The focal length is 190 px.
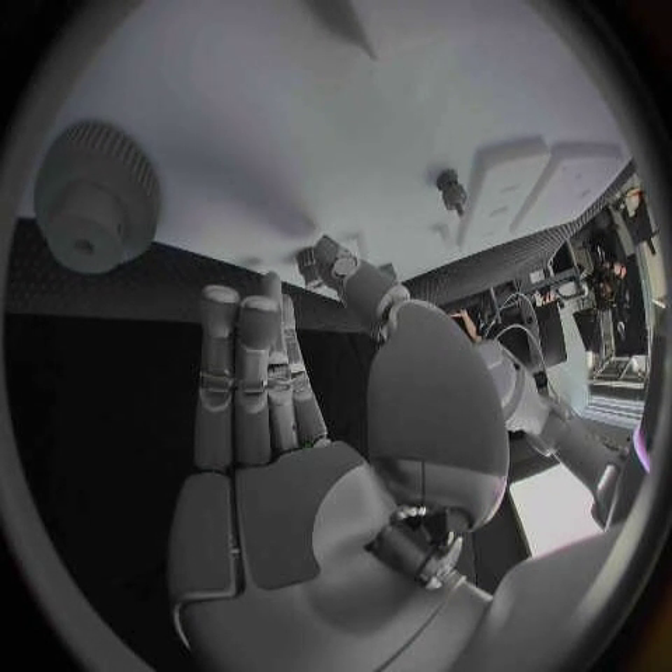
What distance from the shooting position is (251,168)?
6.2cm

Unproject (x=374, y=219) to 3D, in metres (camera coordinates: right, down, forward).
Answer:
(0.029, -0.061, 0.114)

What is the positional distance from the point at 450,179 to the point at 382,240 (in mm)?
67

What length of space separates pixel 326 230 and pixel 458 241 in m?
0.137

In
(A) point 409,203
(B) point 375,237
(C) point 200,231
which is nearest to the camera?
(C) point 200,231

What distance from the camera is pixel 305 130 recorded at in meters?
0.054

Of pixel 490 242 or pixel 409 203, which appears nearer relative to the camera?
pixel 409 203

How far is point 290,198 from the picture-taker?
0.083 metres

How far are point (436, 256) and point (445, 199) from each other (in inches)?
4.85

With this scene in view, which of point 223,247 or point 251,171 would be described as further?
point 223,247

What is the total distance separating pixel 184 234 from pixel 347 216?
9.5cm

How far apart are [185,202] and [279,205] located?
0.151 feet

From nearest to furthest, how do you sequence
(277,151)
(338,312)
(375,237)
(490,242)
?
(277,151)
(375,237)
(490,242)
(338,312)

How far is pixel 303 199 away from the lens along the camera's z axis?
0.283 feet

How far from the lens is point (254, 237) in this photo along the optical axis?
0.102 metres

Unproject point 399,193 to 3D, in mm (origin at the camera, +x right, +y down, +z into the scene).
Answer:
(41, -66, 95)

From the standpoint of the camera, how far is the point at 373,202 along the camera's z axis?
0.099m

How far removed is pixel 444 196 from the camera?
8.4cm

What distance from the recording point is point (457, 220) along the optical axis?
12.5cm

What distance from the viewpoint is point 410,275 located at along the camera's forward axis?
23.3 cm

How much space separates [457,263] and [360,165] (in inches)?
9.13

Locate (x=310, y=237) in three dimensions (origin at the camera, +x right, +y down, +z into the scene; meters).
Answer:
(-0.013, -0.052, 0.118)

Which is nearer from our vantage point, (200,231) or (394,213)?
(200,231)
